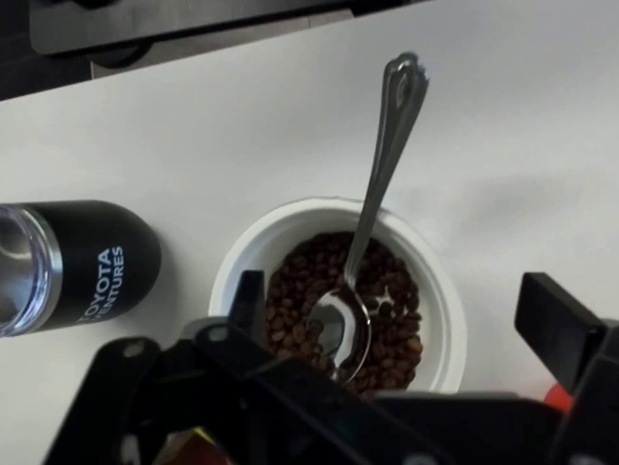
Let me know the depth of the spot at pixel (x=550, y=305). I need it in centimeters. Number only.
14.2
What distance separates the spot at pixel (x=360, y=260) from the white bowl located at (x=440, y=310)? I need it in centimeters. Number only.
5.4
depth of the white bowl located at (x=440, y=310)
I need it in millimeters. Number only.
268
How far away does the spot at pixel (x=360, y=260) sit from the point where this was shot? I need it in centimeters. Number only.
28.6
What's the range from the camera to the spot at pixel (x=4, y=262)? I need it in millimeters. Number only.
279
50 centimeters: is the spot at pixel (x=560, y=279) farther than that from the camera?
nope
